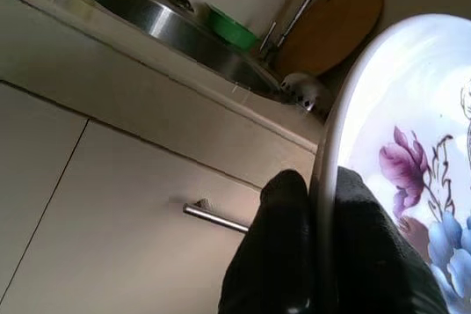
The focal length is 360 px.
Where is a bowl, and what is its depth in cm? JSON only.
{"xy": [225, 26], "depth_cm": 78.9}
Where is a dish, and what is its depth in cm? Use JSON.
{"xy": [460, 165], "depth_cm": 15.2}
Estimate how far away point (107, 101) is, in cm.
33.0
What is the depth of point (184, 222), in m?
0.422
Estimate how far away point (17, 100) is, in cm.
31.4
